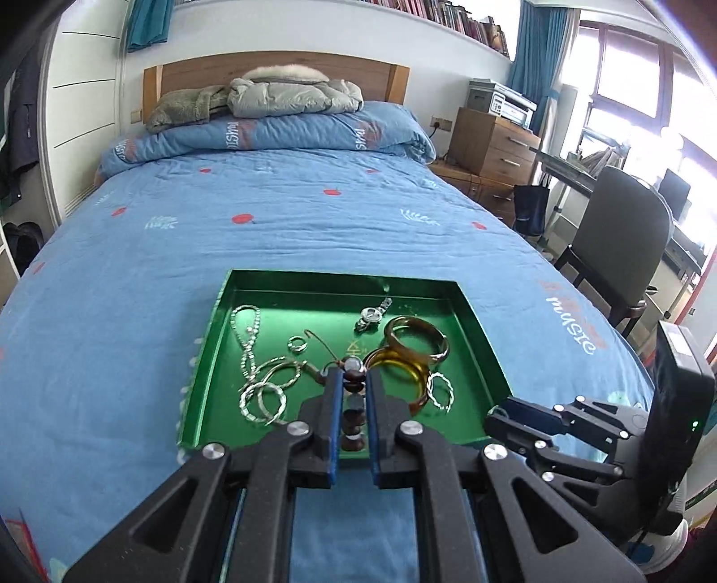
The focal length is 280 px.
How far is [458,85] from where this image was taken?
1.343 m

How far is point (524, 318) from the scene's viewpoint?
0.381 m

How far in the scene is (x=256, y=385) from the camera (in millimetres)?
231

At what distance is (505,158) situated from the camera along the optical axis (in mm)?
1401

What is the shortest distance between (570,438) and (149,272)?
617mm

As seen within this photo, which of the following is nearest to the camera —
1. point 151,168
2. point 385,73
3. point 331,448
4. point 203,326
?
point 331,448

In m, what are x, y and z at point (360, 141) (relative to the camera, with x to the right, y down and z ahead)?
(0.024, -0.701, 1.053)

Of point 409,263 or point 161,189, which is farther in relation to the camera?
point 161,189

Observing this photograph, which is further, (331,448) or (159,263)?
(159,263)

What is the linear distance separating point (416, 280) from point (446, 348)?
0.346 ft

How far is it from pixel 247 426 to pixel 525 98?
2148 millimetres

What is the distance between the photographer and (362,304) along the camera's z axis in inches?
13.54

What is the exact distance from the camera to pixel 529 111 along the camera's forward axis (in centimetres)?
126.3

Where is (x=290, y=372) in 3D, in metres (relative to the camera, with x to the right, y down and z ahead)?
(-0.063, 0.068, 0.257)

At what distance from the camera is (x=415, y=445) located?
0.227 ft

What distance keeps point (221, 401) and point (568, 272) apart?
1825 mm

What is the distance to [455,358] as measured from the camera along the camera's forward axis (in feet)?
0.988

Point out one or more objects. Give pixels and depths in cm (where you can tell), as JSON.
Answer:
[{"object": "watch", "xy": [372, 314], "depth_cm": 32.2}, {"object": "chair", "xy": [623, 242]}, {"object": "green tray", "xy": [477, 334], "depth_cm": 30.2}, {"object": "jacket", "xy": [287, 97], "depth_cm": 85.5}, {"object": "blue quilt", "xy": [135, 292], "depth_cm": 29.7}]
